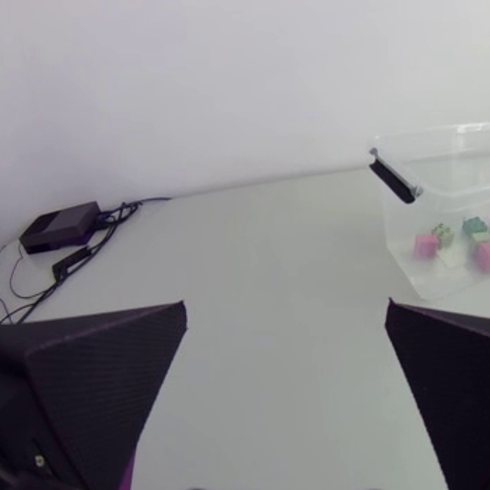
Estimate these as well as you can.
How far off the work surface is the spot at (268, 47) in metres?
0.308 metres.

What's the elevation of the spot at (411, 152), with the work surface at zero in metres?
0.148 metres.

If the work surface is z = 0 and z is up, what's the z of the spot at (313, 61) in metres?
0.264 metres.

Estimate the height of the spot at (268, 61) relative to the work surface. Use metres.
0.278 metres.

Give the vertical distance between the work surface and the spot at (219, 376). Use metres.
0.000 metres.

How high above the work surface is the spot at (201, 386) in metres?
0.000 metres.

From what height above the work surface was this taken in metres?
0.331 metres.

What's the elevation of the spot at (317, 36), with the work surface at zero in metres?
0.317 metres.

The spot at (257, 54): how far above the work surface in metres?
0.297 metres.

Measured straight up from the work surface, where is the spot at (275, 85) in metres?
0.221 metres.

